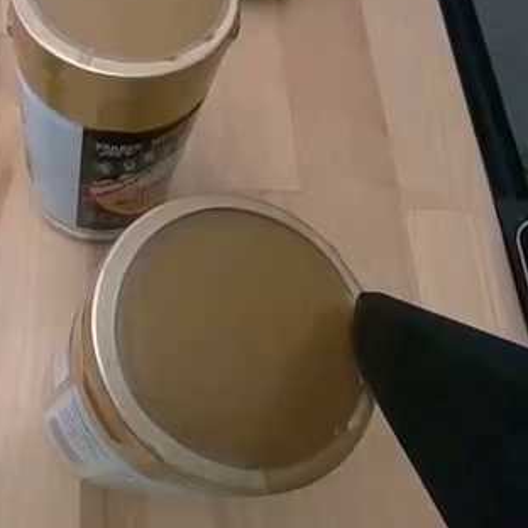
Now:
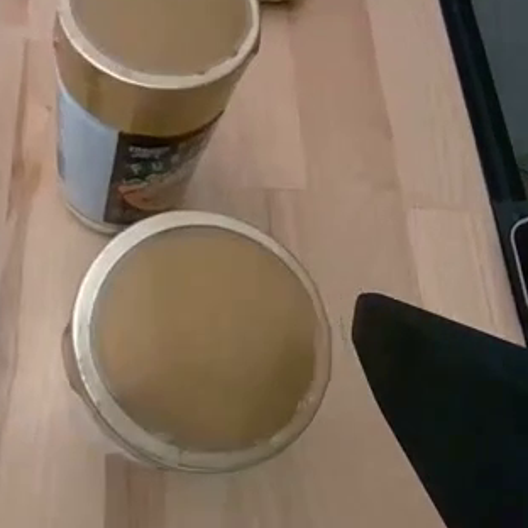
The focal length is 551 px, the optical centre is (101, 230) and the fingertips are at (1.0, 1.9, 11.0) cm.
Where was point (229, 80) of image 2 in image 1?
[204, 67]
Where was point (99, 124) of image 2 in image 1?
[62, 119]
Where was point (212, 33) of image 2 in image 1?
[184, 15]
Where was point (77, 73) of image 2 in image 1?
[34, 62]
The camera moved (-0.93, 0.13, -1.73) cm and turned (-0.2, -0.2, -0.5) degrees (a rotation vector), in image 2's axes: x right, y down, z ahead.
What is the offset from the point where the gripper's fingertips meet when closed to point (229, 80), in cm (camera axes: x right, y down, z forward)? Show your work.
Same point in image 1: (204, 67)
Lens distortion: small
With the camera's turn undone = (204, 67) rotated by (0.2, 0.2, 0.5) degrees = (208, 66)
Shift in x = 208 - 229 = -21 px
Pixels from centre = 208 - 101 = 107 px
Depth = (focal length × move right - pixels from centre × move ahead) / shift = (551 × (-0.93) - 107 × (-1.73)) / (-21) = (-512.43 - (-185.11)) / (-21) = -327.32 / (-21) = 15.6 cm
Right of the camera = (x - centre x) × depth / focal length = (229 - 101) × 15.6 / 551 = 3.6 cm
Down from the camera = (y - centre y) × depth / focal length = (80 - 230) × 15.6 / 551 = -4.2 cm
Offset = (right, down, depth) - fingertips = (3.6, -4.2, 15.6) - (1.0, 1.9, 11.0) = (2.6, -6.1, 4.6) cm
Is that point where the fingertips would close? no
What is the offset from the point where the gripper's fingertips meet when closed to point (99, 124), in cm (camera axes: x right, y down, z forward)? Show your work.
Same point in image 1: (62, 119)
Lens distortion: small
With the camera's turn undone = (62, 119) rotated by (0.2, 0.2, 0.5) degrees = (65, 117)
Shift in x = 65 - 99 = -34 px
Pixels from centre = 65 - 101 = -36 px
Depth = (focal length × move right - pixels from centre × move ahead) / shift = (551 × (-0.93) - (-36) × (-1.73)) / (-34) = (-512.43 - 62.28) / (-34) = -574.71 / (-34) = 16.9 cm
Right of the camera = (x - centre x) × depth / focal length = (99 - 101) × 16.9 / 551 = -0.1 cm
Down from the camera = (y - centre y) × depth / focal length = (124 - 230) × 16.9 / 551 = -3.3 cm
Offset = (right, down, depth) - fingertips = (-0.1, -3.3, 16.9) - (1.0, 1.9, 11.0) = (-1.1, -5.2, 5.9) cm
Is that point where the fingertips would close? no
